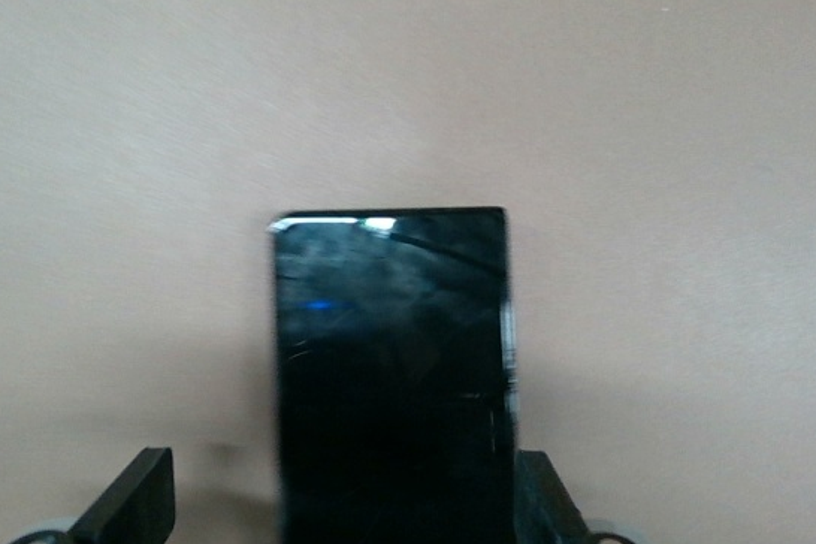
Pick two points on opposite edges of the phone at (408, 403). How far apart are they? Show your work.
Real size ≈ 6.6 cm
Edges: (276, 407), (514, 400)
Size in pixels = √((514 - 276)² + (407 - 400)²) = 238 px
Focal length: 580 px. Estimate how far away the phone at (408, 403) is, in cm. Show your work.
Distance = focal length · real size / size in pixels = 580 · 6.6 / 238 = 16.1 cm
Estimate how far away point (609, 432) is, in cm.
18.5
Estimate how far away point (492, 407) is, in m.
0.16
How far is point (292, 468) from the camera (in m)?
0.16
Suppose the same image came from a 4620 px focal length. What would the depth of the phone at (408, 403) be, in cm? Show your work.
Distance = focal length · real size / size in pixels = 4620 · 6.6 / 238 = 128.1 cm
